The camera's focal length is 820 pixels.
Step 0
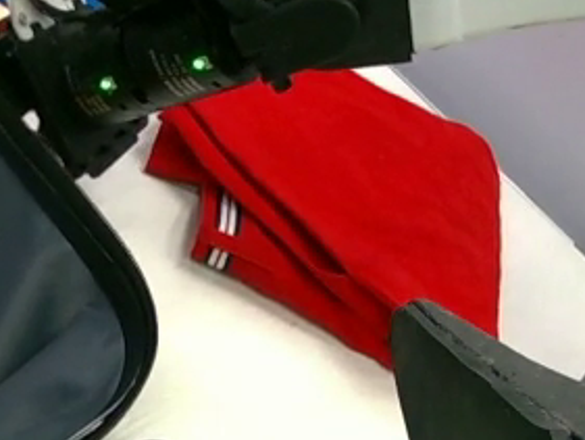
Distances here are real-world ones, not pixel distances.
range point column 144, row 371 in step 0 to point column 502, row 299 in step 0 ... 45 centimetres
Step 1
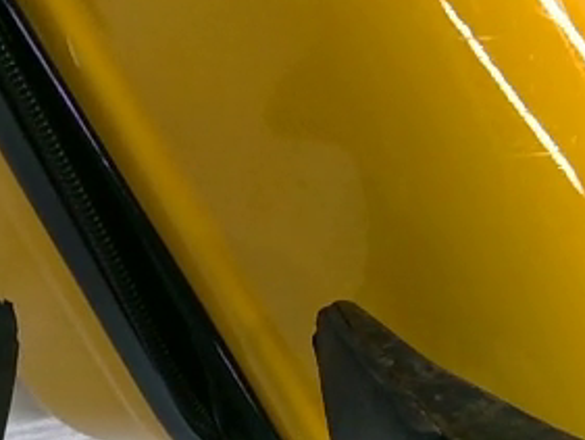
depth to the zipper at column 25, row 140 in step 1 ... 16 centimetres
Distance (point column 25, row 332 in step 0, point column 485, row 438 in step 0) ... 34 centimetres
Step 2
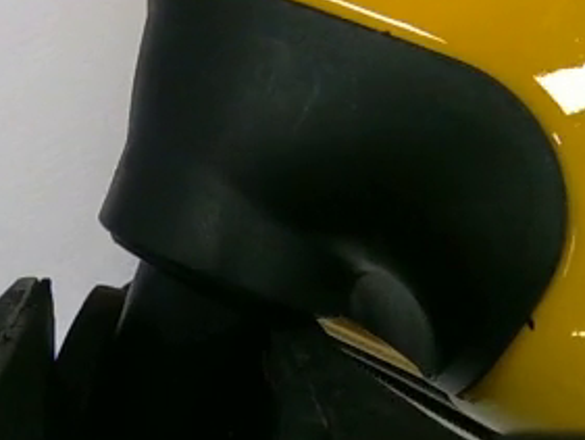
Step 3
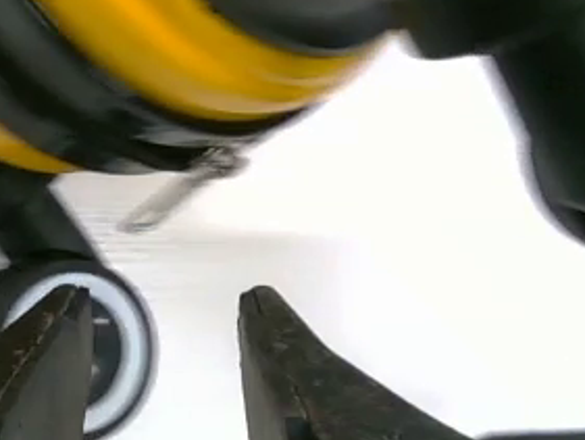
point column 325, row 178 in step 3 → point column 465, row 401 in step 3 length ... 15 centimetres
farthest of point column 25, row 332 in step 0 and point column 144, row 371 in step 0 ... Point column 25, row 332 in step 0
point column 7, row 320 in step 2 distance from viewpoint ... 12 centimetres
